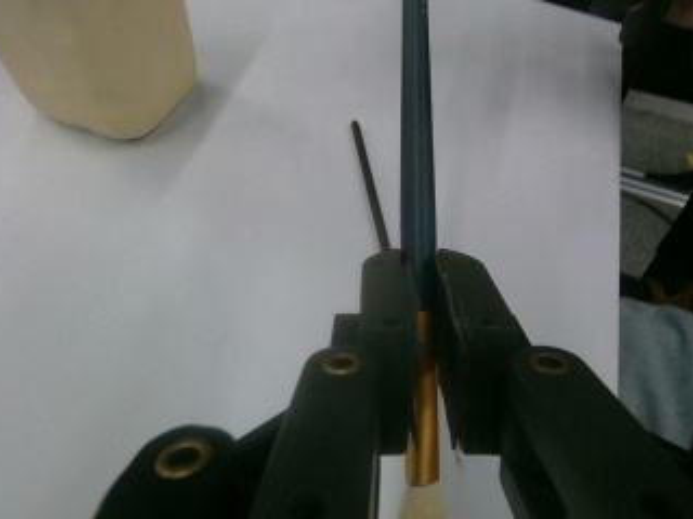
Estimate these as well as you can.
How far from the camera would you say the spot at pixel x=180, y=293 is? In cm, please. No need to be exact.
24 cm
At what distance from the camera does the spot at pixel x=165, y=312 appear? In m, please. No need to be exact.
0.24 m
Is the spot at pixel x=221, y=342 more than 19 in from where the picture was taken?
no
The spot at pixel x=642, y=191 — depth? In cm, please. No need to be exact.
127 cm
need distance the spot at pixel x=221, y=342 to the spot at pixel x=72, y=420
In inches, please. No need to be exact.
3 in
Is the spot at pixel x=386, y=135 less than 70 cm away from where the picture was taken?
yes
